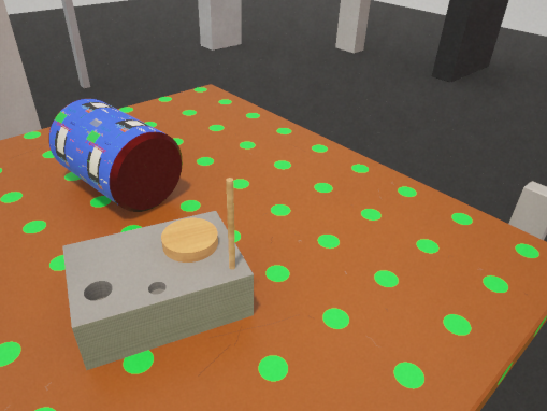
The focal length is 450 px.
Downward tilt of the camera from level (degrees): 35°
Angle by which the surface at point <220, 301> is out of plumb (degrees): 0°
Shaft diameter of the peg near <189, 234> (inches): 1.5 inches
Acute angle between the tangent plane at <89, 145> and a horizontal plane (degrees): 51°
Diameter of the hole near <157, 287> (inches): 0.4 inches
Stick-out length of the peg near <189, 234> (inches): 0.3 inches
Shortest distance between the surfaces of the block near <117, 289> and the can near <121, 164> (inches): 2.4 inches
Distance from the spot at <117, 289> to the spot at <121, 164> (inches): 4.9 inches
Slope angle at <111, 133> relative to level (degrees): 23°
